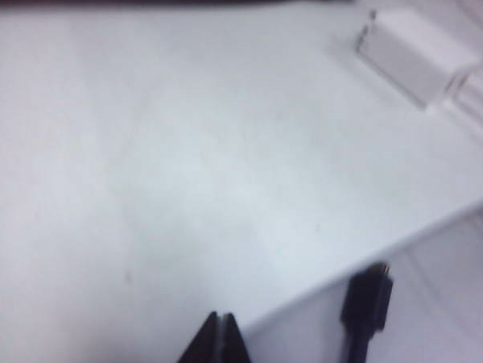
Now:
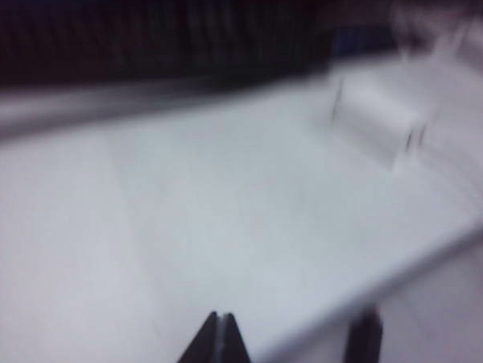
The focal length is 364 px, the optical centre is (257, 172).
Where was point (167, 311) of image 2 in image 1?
[138, 283]
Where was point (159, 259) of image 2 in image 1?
[131, 212]
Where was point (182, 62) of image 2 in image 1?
out of view
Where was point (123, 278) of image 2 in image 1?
[82, 234]
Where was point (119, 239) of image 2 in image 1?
[79, 181]
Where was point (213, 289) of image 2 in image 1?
[199, 258]
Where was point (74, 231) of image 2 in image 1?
[17, 163]
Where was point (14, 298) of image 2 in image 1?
out of view
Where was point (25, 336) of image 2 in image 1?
out of view
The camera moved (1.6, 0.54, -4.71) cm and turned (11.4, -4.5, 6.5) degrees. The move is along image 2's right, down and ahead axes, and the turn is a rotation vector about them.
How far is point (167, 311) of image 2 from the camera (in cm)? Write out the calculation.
In image 1: (138, 283)
Lens distortion: small
Corrected for the turn = (138, 283) rotated by (-11.4, 4.5, -6.5) degrees = (178, 377)
Disparity in y = 377 - 311 = 66 px
Pixels from centre = 377 - 172 = 205 px
Depth = (focal length × move down - pixels from centre × move ahead) / disparity = (364 × 0.54 - 205 × (-4.71)) / 66 = (196.56 - (-965.55)) / 66 = 1162.11 / 66 = 17.6 cm
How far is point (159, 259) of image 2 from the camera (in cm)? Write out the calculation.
In image 1: (131, 212)
Lens distortion: small
Corrected for the turn = (131, 212) rotated by (-11.4, 4.5, -6.5) degrees = (167, 299)
Disparity in y = 299 - 259 = 40 px
Pixels from centre = 299 - 172 = 127 px
Depth = (focal length × move down - pixels from centre × move ahead) / disparity = (364 × 0.54 - 127 × (-4.71)) / 40 = (196.56 - (-598.17)) / 40 = 794.73 / 40 = 19.9 cm
